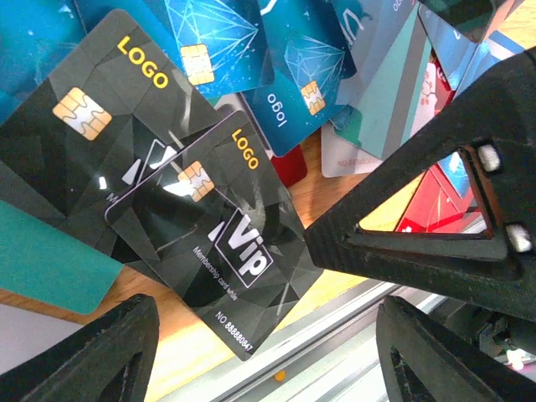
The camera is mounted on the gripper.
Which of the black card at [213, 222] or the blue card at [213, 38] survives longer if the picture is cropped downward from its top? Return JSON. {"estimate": "the black card"}
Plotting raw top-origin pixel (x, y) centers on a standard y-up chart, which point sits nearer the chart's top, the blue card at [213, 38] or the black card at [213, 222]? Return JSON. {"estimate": "the black card"}
